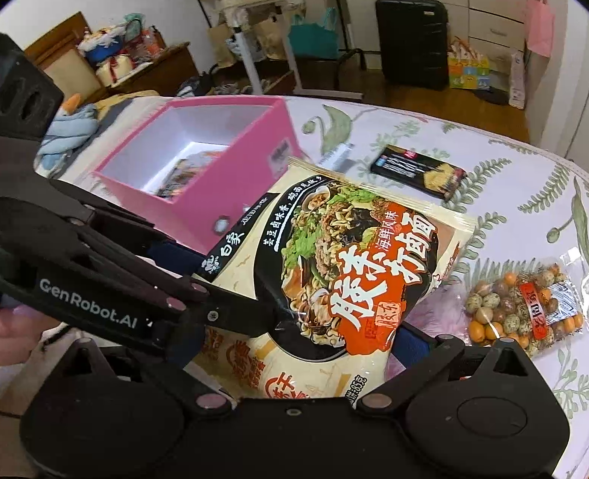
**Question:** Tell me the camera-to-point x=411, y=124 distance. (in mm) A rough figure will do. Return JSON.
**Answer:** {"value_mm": 425}

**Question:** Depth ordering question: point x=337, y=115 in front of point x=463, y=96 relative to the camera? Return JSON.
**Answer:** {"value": true}

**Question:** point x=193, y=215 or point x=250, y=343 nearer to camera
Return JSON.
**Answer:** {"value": "point x=250, y=343"}

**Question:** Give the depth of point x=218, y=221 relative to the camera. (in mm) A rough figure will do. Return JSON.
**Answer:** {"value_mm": 318}

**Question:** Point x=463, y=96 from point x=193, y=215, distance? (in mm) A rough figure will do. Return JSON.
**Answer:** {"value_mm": 1581}

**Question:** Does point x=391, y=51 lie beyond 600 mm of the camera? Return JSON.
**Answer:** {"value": true}

